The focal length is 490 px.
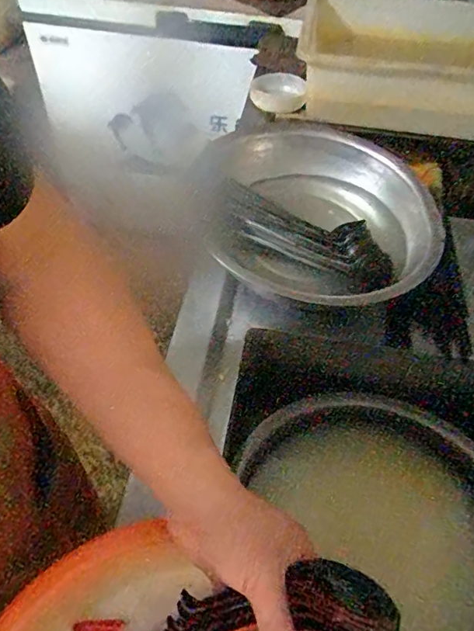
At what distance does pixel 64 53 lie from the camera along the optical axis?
1.38 metres

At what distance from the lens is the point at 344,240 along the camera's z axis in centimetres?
74.1

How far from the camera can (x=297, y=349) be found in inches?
28.12

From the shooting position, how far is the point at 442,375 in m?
0.70

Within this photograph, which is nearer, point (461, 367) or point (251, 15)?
point (461, 367)

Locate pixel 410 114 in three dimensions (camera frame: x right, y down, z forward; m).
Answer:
(0.339, -0.393, 0.947)

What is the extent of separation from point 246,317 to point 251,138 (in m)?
0.33

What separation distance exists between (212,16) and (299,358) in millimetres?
988

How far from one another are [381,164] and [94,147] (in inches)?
36.72

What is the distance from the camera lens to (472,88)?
0.85m

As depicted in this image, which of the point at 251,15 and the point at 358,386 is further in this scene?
the point at 251,15

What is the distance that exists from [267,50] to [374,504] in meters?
0.98

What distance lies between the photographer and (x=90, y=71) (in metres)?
1.40

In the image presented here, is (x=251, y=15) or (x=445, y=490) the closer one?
(x=445, y=490)

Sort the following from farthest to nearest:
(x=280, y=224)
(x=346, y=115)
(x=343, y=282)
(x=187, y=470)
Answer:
(x=346, y=115) → (x=280, y=224) → (x=343, y=282) → (x=187, y=470)

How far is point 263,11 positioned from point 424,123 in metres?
0.48

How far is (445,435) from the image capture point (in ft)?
2.36

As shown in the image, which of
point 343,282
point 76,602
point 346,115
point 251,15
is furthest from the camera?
point 251,15

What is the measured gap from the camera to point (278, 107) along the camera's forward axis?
1.02 m

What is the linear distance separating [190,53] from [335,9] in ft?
1.38

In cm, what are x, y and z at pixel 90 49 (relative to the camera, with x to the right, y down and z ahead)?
(-42.1, -76.5, 136.8)

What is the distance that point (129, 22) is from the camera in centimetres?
120.8

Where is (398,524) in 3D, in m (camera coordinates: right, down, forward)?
(0.243, 0.315, 0.745)
